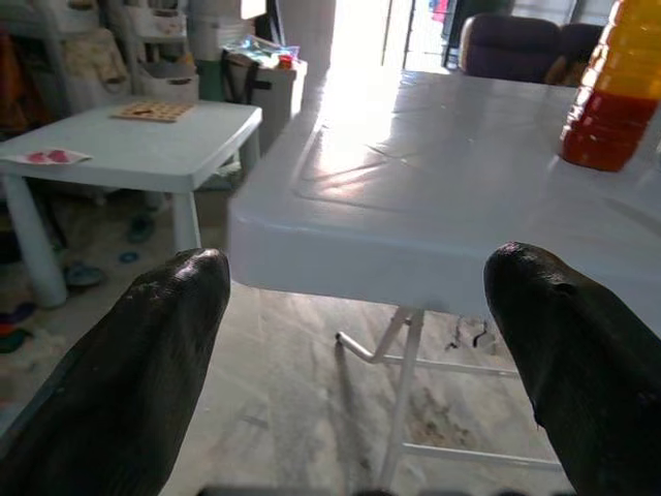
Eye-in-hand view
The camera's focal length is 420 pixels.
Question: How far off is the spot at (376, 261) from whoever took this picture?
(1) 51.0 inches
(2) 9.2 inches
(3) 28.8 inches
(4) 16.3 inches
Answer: 2

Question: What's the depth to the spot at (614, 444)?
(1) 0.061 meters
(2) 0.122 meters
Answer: 1

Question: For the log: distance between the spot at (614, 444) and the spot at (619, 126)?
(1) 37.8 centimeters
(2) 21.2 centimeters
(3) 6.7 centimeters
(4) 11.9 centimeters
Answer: 1

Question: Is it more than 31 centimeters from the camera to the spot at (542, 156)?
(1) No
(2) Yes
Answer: 2

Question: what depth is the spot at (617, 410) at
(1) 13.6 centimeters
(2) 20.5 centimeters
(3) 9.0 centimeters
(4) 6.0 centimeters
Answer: 4

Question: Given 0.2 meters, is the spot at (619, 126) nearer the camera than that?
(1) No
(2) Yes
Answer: 1

